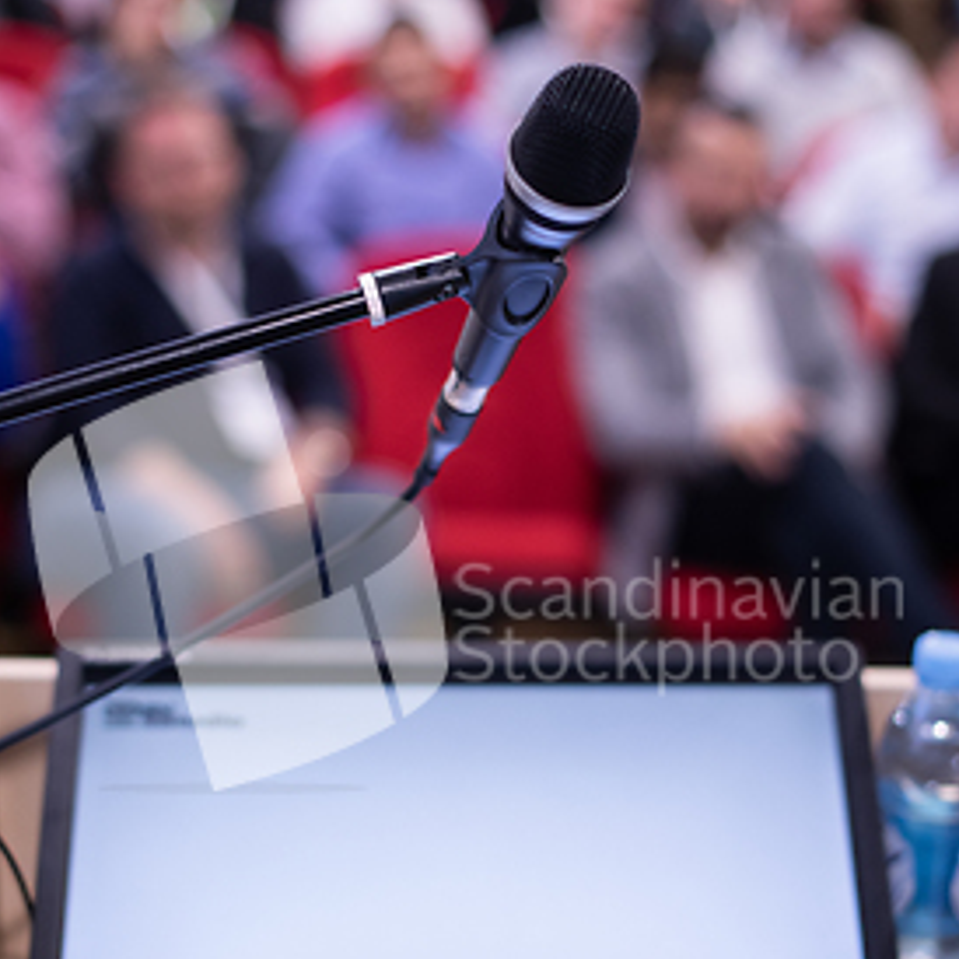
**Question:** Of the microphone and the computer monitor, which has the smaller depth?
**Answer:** The closer one is the microphone.

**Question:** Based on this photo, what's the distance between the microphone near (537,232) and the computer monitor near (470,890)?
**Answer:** I'd say 0.400 m.

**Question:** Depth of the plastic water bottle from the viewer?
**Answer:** Close to 1.242 m.

